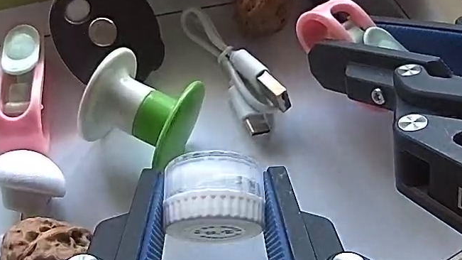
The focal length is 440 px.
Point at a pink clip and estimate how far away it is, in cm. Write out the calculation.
Location: (319, 24)
Endpoints: (299, 40), (363, 10)
Span in pixels = sqrt((363 - 299)**2 + (40 - 10)**2) = 71 px
Real span ~ 2.7 cm
Distance from the camera = focal length * real span / span in pixels = 440 * 2.7 / 71 = 16.7 cm
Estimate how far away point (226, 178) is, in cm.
10.4
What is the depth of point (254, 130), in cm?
15.5
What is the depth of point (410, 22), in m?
0.143
